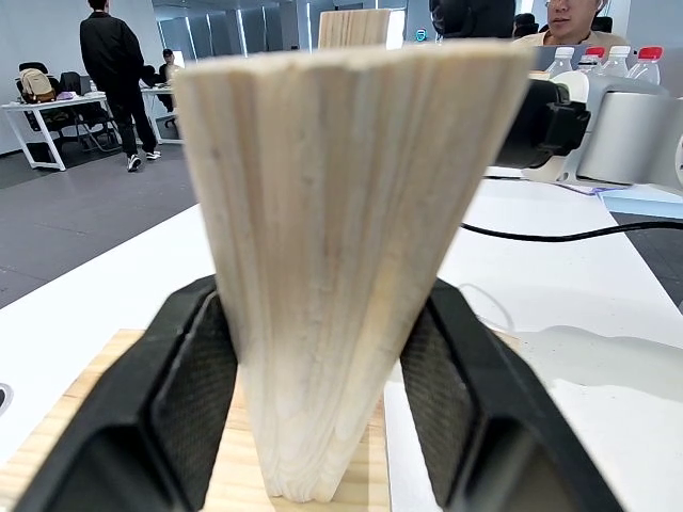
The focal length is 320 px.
### 9cm — is point (x=360, y=94) closer than that to the camera?
yep

### If I drew a straight line from point (x=641, y=367) to point (x=360, y=94), how long would it be, in cm? Answer in a sentence.
A straight line from point (x=641, y=367) to point (x=360, y=94) would be 34.2cm long.

### Who's farther from the camera here, point (x=297, y=473) or point (x=18, y=310)? Answer in a sentence.
Out of point (x=297, y=473) and point (x=18, y=310), the one further from the camera is point (x=18, y=310).

### Tell me how much more distant point (x=641, y=367) is than point (x=301, y=219). In cm, please. Answer in a sentence.
The extra depth of point (x=641, y=367) over point (x=301, y=219) is 20.4cm.

### Find the depth of point (x=475, y=485). In cm, please. Answer in a sentence.
Seen from the camera, point (x=475, y=485) lies at a depth of 6.1cm.

### Work out how far point (x=272, y=316) is from the camera's viewpoint. In cm, please. Answer in a sentence.
The camera is separated from point (x=272, y=316) by 6.8cm.

### How far does point (x=301, y=219) sit from point (x=297, y=473), in cm? Answer in a sentence.
distance from point (x=297, y=473) to point (x=301, y=219) is roughly 11.6cm

### I'm wondering how far point (x=475, y=485) is from point (x=18, y=310). In cm, please. Answer in a sentence.
In the real scene, point (x=18, y=310) and point (x=475, y=485) are separated by 46.2cm, point to point.

